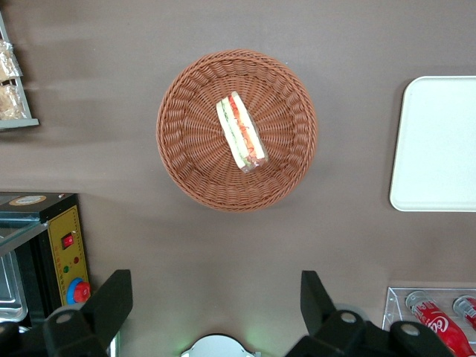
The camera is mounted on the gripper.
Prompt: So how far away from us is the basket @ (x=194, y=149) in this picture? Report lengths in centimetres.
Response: 58.1 cm

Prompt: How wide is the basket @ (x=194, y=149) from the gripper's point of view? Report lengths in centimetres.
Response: 29.1 cm

